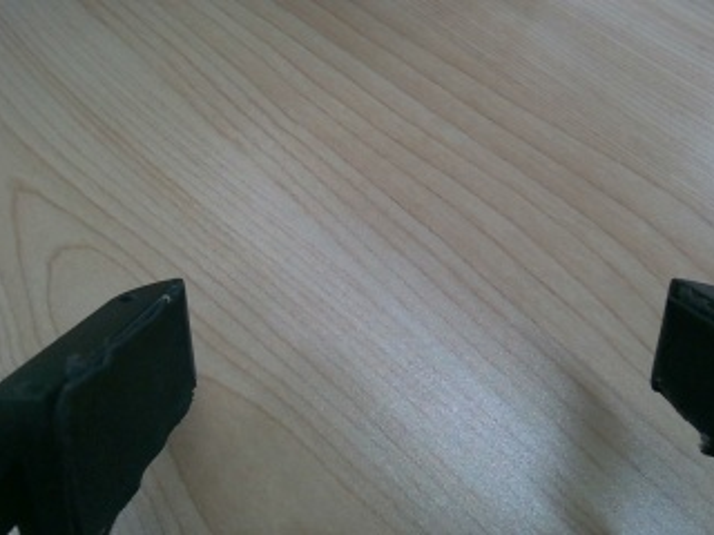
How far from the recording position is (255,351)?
0.12 metres

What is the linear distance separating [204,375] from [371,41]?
0.13 m

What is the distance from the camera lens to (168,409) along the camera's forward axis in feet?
0.27

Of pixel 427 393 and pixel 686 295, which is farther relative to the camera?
pixel 427 393

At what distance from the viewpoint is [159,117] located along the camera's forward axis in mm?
159

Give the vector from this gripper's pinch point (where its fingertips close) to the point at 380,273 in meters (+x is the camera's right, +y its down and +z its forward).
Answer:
(-0.008, -0.005, 0.016)

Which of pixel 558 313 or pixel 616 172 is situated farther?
pixel 616 172

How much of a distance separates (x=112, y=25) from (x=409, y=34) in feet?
0.36

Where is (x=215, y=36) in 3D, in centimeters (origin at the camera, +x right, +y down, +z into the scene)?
(-5.2, -8.4, 17.9)

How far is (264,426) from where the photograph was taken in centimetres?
11.0

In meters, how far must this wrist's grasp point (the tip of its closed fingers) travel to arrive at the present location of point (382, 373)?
0.02

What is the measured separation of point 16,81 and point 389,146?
0.13m

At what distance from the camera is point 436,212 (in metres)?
0.14

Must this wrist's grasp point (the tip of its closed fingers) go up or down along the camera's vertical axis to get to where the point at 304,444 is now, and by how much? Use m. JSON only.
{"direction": "down", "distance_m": 0.033}

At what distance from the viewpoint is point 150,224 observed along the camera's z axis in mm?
138

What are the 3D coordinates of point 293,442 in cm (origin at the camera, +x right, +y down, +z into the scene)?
(-1.4, 3.9, 10.8)

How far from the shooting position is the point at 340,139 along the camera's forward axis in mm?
152

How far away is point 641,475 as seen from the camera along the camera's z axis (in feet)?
0.33

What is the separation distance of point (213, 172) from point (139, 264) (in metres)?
0.04

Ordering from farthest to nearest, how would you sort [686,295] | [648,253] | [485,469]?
[648,253], [485,469], [686,295]

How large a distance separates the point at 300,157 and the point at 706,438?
0.12 m

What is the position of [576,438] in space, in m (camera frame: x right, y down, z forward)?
(0.049, 0.038, 0.106)

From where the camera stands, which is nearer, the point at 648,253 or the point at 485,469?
the point at 485,469

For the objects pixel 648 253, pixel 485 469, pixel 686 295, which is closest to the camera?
pixel 686 295

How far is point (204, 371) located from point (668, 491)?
4.18 inches

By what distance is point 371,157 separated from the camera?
0.15 metres

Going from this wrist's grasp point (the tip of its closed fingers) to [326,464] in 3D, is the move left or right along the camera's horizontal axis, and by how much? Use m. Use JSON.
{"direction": "left", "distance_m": 0.020}
